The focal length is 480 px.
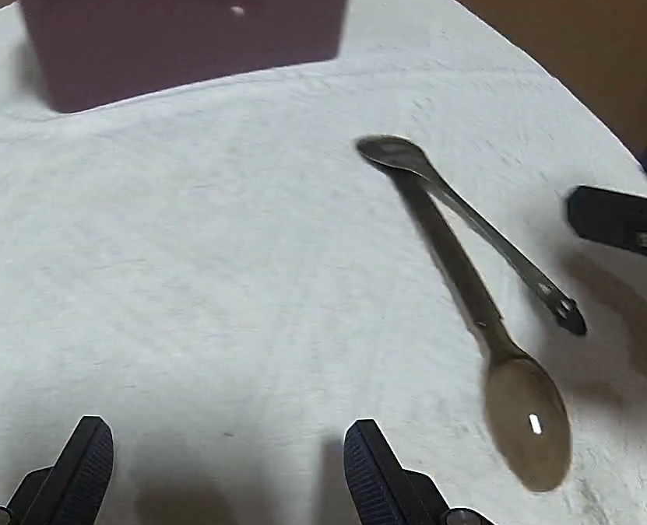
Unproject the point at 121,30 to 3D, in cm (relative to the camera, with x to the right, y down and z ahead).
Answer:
(-9.0, -11.3, 19.5)

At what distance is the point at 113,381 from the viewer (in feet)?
0.411

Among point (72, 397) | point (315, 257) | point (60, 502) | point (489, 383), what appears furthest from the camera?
point (315, 257)

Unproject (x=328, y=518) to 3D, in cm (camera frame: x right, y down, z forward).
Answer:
(0.4, 6.5, 11.2)

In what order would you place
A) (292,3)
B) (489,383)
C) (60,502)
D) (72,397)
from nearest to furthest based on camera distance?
(60,502) < (72,397) < (489,383) < (292,3)

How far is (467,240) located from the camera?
183 mm

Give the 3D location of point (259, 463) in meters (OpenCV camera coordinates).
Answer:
(-0.016, 0.053, 0.118)

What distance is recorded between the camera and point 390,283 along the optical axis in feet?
0.536

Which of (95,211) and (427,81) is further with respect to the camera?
(427,81)

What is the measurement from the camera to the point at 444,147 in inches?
8.64

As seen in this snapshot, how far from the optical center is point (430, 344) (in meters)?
0.150

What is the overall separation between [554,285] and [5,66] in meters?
0.313

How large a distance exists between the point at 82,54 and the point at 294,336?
16.9 cm

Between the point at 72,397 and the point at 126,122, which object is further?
the point at 126,122

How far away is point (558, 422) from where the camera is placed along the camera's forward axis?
13.9 centimetres

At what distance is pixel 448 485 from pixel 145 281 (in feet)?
0.373

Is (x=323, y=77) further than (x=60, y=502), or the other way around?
(x=323, y=77)

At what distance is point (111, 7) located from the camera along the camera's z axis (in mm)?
184

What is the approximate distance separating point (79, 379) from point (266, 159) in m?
0.115

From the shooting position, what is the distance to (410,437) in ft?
0.425

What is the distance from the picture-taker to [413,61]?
10.80 inches

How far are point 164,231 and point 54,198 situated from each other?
0.168ft

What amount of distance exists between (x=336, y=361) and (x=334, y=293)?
25 millimetres
